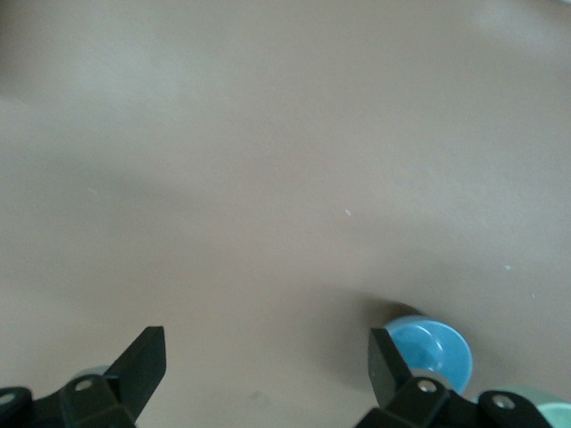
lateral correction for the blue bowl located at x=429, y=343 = right
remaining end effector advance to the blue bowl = 29.2 centimetres
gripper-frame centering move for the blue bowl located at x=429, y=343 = right by 20.2 centimetres and down by 13.5 centimetres
